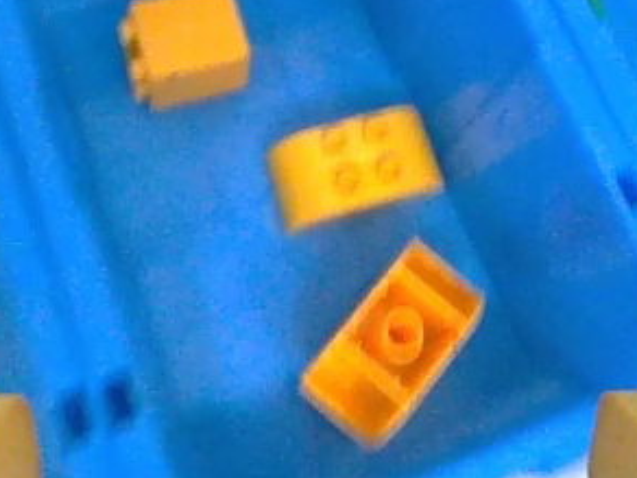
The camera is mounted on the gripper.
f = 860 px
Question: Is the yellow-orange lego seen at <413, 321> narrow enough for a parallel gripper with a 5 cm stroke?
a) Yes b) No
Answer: a

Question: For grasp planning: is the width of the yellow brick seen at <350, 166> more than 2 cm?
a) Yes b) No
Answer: a

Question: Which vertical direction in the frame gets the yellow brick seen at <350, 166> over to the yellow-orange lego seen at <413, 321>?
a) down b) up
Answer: a

